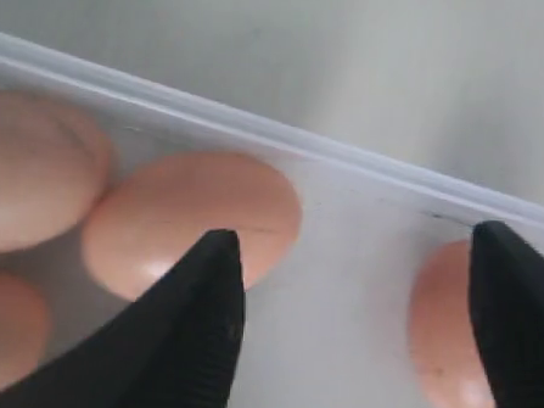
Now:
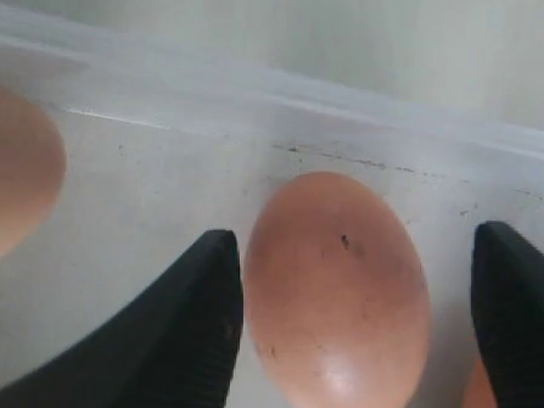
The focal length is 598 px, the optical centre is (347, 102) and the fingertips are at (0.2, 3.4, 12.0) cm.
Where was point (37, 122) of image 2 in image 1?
[283, 184]
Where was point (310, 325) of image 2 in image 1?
[458, 355]
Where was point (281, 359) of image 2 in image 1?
[442, 380]
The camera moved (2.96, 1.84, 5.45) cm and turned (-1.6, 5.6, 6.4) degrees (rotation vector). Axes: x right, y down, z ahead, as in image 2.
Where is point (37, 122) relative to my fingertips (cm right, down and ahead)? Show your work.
Same point in image 1: (283, 184)
Lens distortion: small
With the camera's turn undone = (283, 184) rotated by (1.6, -5.6, -6.4) degrees = (232, 178)
Shift in x = 232 - 37 = 195 px
Pixels from centre = 232 - 347 = -115 px
Depth = (focal length × move right - pixels from centre × move ahead) / shift = (598 × 2.96 - (-115) × 5.45) / 195 = (1770.08 - (-626.75)) / 195 = 2396.83 / 195 = 12.3 cm
Right of the camera = (x - centre x) × depth / focal length = (37 - 347) × 12.3 / 598 = -6.4 cm
Down from the camera = (y - centre y) × depth / focal length = (122 - 102) × 12.3 / 598 = 0.4 cm
Offset = (right, down, depth) - fingertips = (-6.4, 0.4, 12.3) - (0.2, 3.4, 12.0) = (-6.6, -3.0, 0.3) cm
Is that point where the fingertips would close? no
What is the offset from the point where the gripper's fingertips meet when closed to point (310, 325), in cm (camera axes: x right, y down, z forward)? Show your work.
Same point in image 1: (458, 355)
Lens distortion: small
With the camera's turn undone = (458, 355) rotated by (1.6, -5.6, -6.4) degrees = (423, 322)
Shift in x = 423 - 310 = 113 px
Pixels from centre = 423 - 347 = 76 px
Depth = (focal length × move right - pixels from centre × move ahead) / shift = (598 × 2.96 - 76 × 5.45) / 113 = (1770.08 - 414.2) / 113 = 1355.88 / 113 = 12.0 cm
Right of the camera = (x - centre x) × depth / focal length = (310 - 347) × 12.0 / 598 = -0.7 cm
Down from the camera = (y - centre y) × depth / focal length = (325 - 102) × 12.0 / 598 = 4.5 cm
Offset = (right, down, depth) - fingertips = (-0.7, 4.5, 12.0) - (0.2, 3.4, 12.0) = (-0.9, 1.1, 0.0) cm
Is that point where the fingertips would close? maybe
